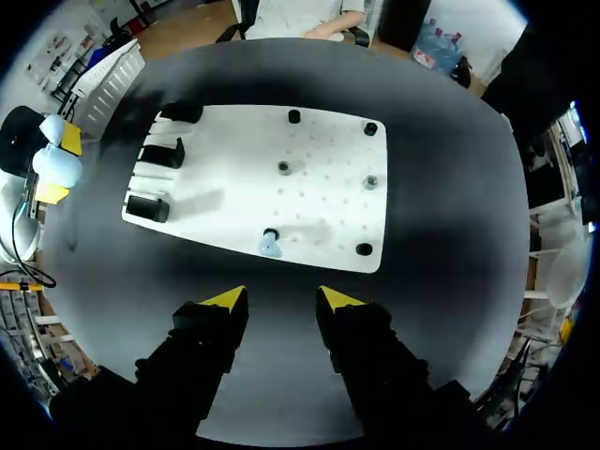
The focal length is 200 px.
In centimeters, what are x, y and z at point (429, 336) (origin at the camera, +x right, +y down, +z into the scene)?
(15.7, 13.1, 15.1)

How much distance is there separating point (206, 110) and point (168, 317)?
0.809 feet

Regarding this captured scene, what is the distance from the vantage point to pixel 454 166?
0.179 m

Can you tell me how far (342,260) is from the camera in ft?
0.544

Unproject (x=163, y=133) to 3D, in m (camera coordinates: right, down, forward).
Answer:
(-0.161, -0.110, 0.201)

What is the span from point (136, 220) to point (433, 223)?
0.335 metres

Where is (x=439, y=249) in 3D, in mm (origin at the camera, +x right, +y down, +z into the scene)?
(160, 33, 166)

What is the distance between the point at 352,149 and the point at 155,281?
254mm

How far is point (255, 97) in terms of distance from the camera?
207 mm

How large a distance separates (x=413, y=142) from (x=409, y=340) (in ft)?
0.732

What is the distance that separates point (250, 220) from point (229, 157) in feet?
0.227

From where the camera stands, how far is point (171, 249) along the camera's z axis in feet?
0.598

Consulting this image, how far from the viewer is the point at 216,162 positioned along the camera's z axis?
0.188 m

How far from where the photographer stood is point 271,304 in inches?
6.65

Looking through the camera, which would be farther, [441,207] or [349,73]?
[349,73]

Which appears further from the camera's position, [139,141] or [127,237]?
[139,141]

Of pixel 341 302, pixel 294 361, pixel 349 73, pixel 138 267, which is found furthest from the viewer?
pixel 349 73

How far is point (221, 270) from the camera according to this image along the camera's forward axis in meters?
0.176

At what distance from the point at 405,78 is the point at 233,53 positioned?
273 mm

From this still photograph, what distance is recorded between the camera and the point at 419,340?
0.151 metres

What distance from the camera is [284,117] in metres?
0.192

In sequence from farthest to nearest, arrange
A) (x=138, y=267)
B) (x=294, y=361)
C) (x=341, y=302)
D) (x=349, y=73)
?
(x=349, y=73) > (x=138, y=267) > (x=294, y=361) > (x=341, y=302)
